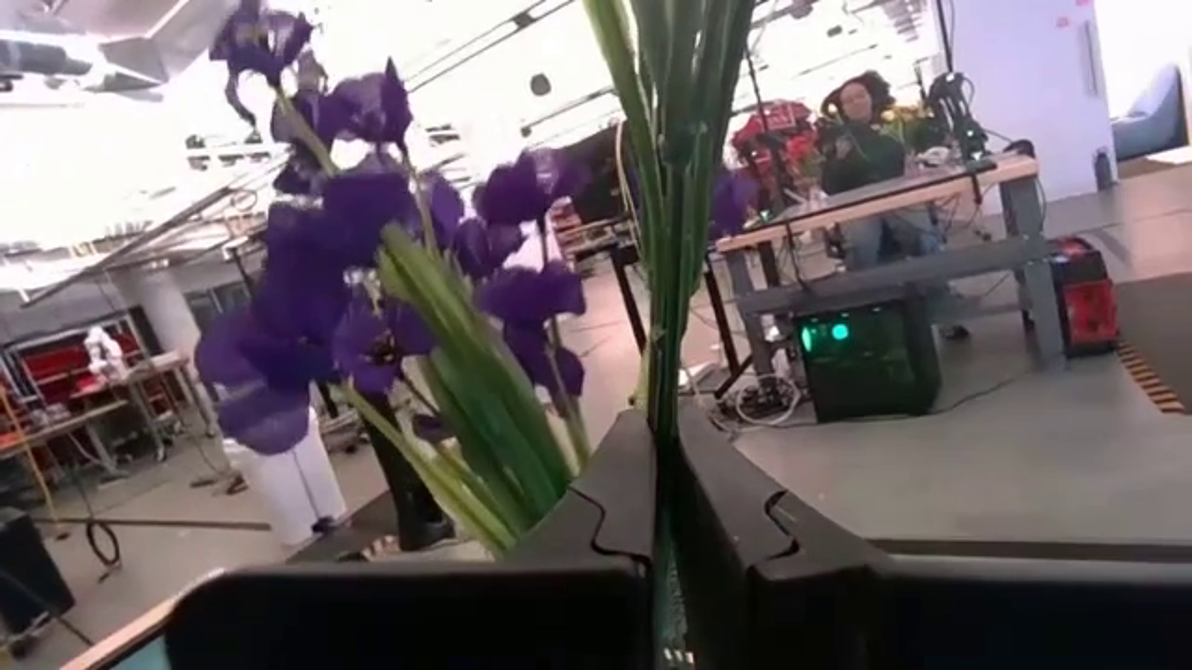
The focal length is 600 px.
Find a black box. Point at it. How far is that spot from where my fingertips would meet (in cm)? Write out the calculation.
Where the fingertips would meet: pixel (661, 440), depth ≈ 10.9 cm
Black box: pixel (866, 341), depth ≈ 236.7 cm
Ahead = object depth − fingertip depth = 236.7 − 10.9 = 225.8 cm
Right of the fingertips ≈ 103.3 cm
Down from the fingertips ≈ -0.6 cm
Straight-line distance = √(ahead² + right² + down²) = √(225.8² + 103.3² + (-0.6)²) = 248.3 cm
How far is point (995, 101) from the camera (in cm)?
379.7
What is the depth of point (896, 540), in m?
1.700
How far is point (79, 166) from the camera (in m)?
3.701
